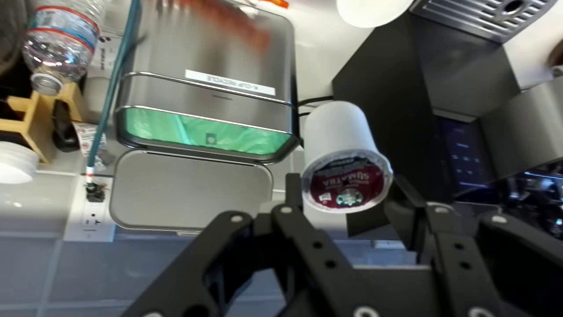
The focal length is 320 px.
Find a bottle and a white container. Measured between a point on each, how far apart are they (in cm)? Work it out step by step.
Bottle: at (63, 30), depth: about 40.2 cm
White container: at (349, 172), depth: about 15.7 cm
Difference in the image plane: about 34.9 cm
Depth difference = 40.2 - 15.7 = 24.5 cm
Distance = sqrt(difference in the image plane^2 + depth difference^2) = sqrt(34.9^2 + 24.5^2) = 42.6 cm
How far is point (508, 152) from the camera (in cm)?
38.5
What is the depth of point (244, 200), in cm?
52.0
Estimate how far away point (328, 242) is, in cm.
9.7
